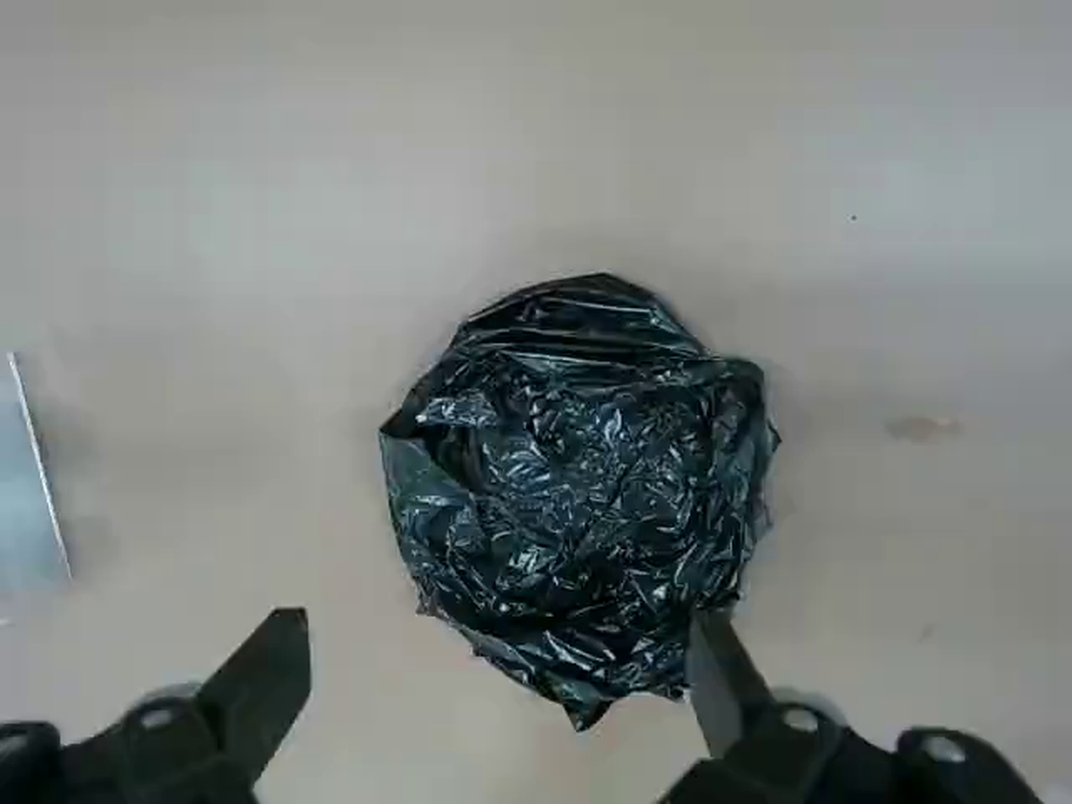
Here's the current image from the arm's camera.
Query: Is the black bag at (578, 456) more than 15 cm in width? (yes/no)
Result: yes
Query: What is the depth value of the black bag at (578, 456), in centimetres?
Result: 56.8 cm
